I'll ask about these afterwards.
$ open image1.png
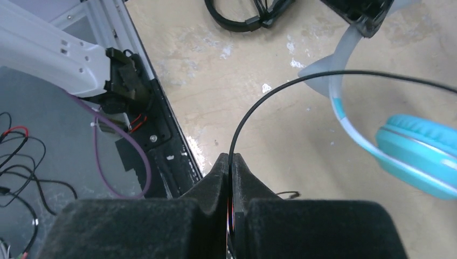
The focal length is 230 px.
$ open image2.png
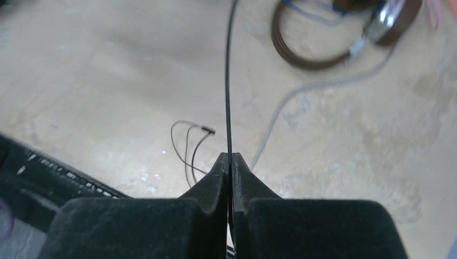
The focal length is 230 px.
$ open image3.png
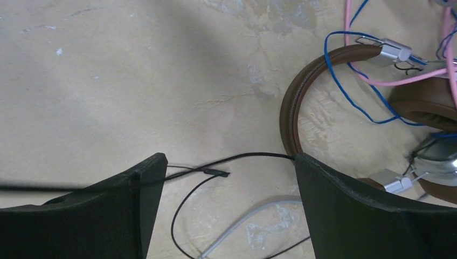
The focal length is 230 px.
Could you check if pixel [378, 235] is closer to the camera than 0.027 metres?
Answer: No.
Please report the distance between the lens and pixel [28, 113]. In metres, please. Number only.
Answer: 0.218
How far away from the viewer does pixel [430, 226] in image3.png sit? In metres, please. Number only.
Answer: 0.049
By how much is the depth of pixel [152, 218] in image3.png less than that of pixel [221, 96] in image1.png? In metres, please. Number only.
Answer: 0.326
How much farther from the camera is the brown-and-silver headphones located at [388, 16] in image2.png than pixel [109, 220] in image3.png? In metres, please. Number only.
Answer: 0.266
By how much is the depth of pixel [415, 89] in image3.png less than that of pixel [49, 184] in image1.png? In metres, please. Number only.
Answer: 0.275
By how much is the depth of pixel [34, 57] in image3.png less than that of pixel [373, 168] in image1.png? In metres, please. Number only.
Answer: 0.170
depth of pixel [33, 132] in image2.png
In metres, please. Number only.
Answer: 0.407
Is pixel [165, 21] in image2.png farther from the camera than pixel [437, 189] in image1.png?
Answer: Yes.
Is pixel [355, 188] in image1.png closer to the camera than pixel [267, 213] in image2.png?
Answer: No.
